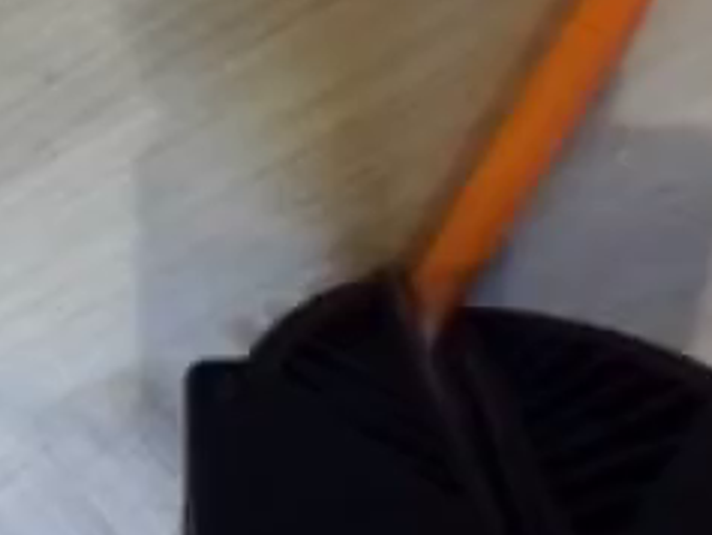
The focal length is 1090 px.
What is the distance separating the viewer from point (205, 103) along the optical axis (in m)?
0.19

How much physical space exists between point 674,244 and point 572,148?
0.03 meters

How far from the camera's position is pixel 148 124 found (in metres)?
0.19

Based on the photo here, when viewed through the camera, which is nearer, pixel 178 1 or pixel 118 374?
pixel 178 1

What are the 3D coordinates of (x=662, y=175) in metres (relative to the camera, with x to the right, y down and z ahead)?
(0.054, -0.016, 0.208)

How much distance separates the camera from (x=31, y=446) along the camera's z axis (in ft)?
0.71

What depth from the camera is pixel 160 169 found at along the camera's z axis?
0.19m

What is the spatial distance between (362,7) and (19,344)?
0.09 m

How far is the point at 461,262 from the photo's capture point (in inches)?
8.08

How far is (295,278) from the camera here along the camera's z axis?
0.21 meters

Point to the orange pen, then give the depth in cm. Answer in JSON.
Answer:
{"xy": [536, 127], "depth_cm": 19.4}

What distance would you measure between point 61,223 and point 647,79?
0.11 m

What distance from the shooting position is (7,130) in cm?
18.6

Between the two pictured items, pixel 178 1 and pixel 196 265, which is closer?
pixel 178 1

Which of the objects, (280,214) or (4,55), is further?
(280,214)

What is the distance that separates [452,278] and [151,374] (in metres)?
0.06

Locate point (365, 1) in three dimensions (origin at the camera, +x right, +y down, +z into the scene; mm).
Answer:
(1, -45, 186)

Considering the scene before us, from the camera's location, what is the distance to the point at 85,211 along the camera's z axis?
0.20m
